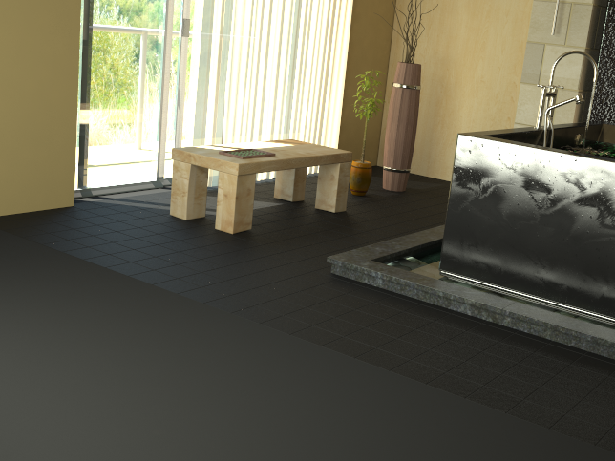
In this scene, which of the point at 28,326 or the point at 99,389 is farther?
the point at 28,326

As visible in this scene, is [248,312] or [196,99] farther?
[196,99]

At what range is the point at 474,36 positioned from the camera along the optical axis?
6.89m

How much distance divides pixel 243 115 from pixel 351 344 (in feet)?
9.93

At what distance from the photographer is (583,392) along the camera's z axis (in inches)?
120

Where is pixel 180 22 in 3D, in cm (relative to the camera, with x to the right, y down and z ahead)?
(-84, -137, 565)

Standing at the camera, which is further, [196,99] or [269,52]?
[269,52]

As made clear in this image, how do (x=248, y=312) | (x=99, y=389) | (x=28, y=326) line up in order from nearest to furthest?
1. (x=99, y=389)
2. (x=28, y=326)
3. (x=248, y=312)

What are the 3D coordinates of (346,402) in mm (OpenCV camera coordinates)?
(128, 568, 2795)

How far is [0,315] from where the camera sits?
3276 mm

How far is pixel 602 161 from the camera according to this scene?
3694 mm

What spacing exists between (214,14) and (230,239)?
67.4 inches

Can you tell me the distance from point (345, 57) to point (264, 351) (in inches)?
162

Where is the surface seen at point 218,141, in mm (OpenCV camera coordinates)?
(-609, -608, 5847)

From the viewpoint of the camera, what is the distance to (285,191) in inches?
227

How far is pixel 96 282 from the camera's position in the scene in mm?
3757

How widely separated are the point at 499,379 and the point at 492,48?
14.1 feet

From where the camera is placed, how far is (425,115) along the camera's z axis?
7.26 meters

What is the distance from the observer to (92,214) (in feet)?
16.1

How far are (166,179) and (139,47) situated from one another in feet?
3.07

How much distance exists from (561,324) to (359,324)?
33.6 inches

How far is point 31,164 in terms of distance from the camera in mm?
4756

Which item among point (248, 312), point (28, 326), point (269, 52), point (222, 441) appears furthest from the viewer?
point (269, 52)
